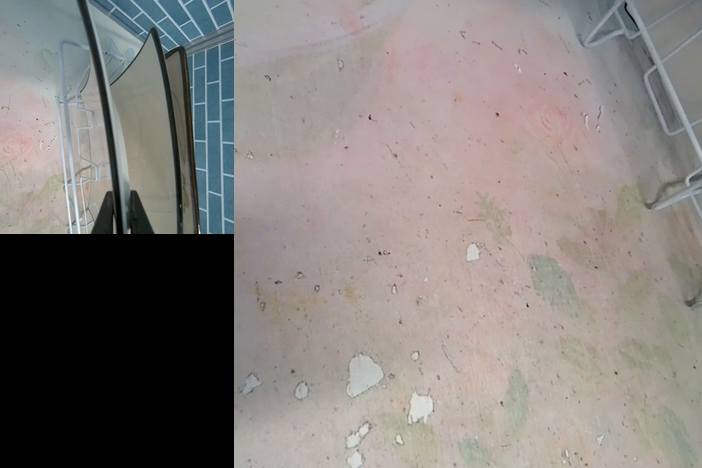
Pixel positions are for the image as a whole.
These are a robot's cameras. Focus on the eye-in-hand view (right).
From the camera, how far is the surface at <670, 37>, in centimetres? 39.2cm.
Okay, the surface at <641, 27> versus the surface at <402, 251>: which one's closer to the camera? The surface at <402, 251>.
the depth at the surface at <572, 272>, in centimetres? 33.2cm.
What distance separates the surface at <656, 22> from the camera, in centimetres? 39.6cm.
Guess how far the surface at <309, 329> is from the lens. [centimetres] 22.0cm.
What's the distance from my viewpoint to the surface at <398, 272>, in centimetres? 25.7cm.
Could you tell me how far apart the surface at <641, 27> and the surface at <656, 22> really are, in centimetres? 2.2cm.
